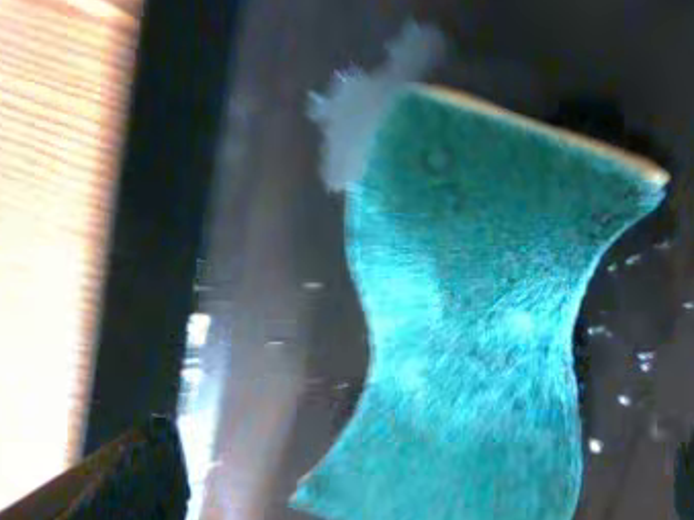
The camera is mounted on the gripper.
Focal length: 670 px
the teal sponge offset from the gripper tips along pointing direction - 6 centimeters
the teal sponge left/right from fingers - right 1 centimeter
